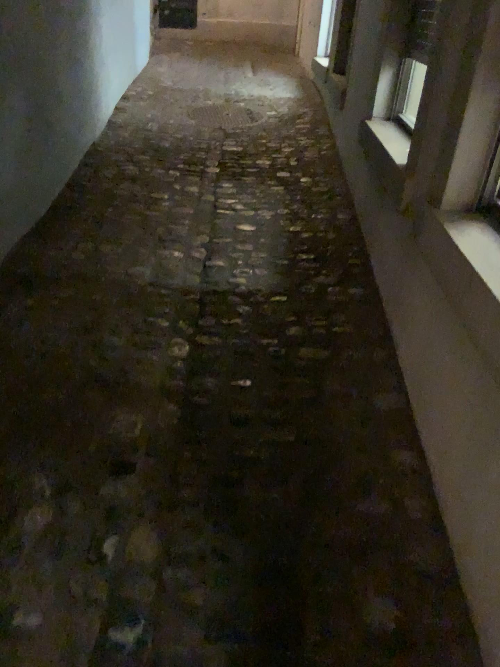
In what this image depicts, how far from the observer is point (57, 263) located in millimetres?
2449

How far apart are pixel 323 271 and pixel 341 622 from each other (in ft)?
5.24

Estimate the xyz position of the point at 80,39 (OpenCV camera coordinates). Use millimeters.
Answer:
(-1053, -1797, 3453)

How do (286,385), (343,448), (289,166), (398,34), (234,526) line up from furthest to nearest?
(289,166) → (398,34) → (286,385) → (343,448) → (234,526)

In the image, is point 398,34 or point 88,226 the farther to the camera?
point 88,226

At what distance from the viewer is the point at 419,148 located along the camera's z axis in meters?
1.93

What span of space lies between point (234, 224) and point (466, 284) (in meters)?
1.75

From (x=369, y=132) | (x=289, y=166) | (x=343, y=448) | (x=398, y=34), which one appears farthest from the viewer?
(x=289, y=166)

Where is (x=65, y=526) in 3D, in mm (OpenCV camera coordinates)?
(-463, 503, 1388)

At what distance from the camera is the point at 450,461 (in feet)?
4.60

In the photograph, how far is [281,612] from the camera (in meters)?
1.27

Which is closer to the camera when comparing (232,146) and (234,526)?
(234,526)

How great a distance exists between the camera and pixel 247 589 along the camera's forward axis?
1283 mm

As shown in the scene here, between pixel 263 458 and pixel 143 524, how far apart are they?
1.27ft

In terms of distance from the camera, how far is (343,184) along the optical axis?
3.46 meters

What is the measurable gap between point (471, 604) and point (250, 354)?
107 cm

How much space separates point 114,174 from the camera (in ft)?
11.2

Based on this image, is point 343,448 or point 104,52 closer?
point 343,448

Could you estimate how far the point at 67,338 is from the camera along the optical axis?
2.01m

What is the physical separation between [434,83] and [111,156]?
2.48 m

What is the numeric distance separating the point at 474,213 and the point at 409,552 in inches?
36.9

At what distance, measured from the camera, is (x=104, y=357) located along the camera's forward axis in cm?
195

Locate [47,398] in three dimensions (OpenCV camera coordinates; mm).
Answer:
(-641, 230, 1750)
